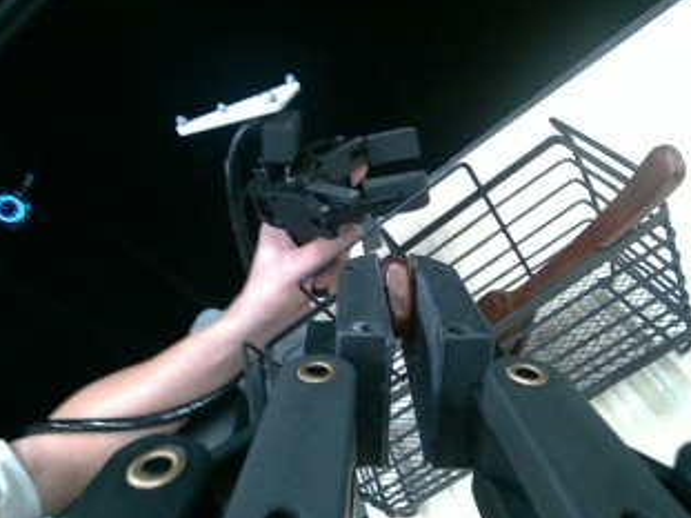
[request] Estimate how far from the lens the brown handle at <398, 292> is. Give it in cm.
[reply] Roughly 10.6 cm
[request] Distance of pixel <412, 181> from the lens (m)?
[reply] Roughly 0.305 m
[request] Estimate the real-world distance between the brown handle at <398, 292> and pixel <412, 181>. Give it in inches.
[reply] Roughly 8.3 in
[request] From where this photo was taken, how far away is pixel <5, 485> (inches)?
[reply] Roughly 15.3 in
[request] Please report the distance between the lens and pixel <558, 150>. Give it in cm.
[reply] Roughly 41.8 cm
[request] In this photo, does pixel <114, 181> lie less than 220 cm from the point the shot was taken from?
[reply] Yes
